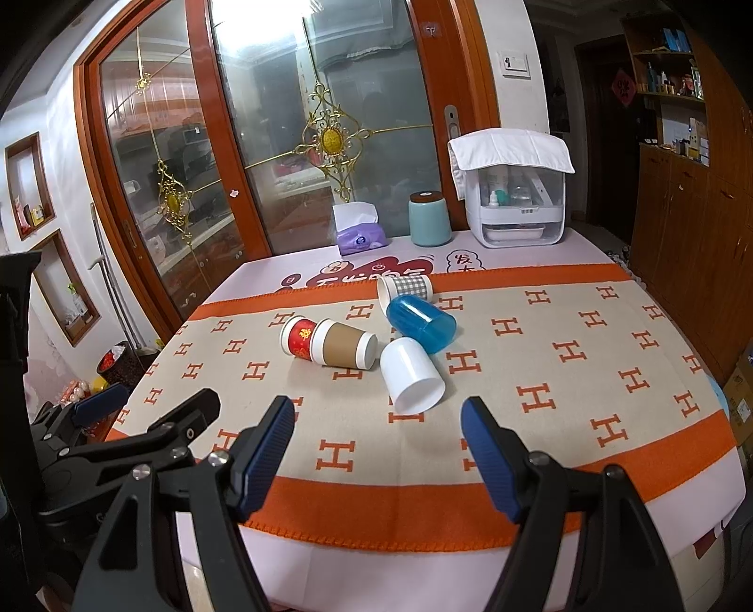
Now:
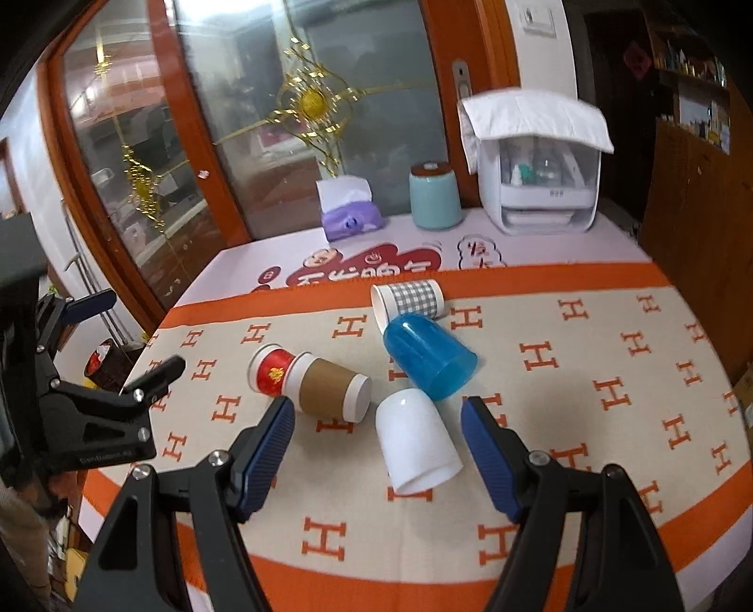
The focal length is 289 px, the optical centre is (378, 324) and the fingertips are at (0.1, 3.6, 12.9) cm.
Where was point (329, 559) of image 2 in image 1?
[340, 471]
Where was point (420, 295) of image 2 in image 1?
[414, 284]
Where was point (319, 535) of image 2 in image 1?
[332, 453]
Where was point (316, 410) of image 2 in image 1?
[334, 363]
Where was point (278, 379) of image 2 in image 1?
[307, 337]
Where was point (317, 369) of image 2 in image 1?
[336, 330]
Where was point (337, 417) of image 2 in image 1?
[350, 366]
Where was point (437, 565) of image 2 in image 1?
[428, 471]
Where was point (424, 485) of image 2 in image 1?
[417, 409]
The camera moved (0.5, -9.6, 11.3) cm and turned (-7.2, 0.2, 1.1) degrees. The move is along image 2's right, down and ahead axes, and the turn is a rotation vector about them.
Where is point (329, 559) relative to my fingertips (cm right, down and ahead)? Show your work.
In image 1: (340, 471)
Lens distortion: too large to triangulate
Depth by eye ≈ 20.8 cm
Right of the camera ≈ -4.7 cm
Down from the camera ≈ 22.8 cm
From the fingertips = (right, down, depth) - fingertips = (-4.7, 22.8, 20.8) - (0.1, 3.6, 12.9) = (-4.8, 19.2, 7.9) cm
Between the fingers? no
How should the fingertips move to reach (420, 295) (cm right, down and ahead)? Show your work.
In image 1: (414, 284)
Lens distortion: small
Corrected for the turn = (414, 284) rotated by (7.2, -0.2, -1.1) degrees = (413, 245)
Shift in y = 245 - 295 = -50 px
Pixels from centre = 245 - 324 = -79 px
Depth = (focal length * move down - pixels from centre * move ahead) / shift = (289 * (-9.6) - (-79) * 11.3) / (-50) = (-2774.4 - (-892.7)) / (-50) = -1881.7 / (-50) = 37.6 cm
Right of the camera ≈ 5.6 cm
Down from the camera ≈ -3.7 cm
From the fingertips = (right, down, depth) - fingertips = (5.6, -3.7, 37.6) - (0.1, 3.6, 12.9) = (5.5, -7.3, 24.7) cm
Between the fingers? no
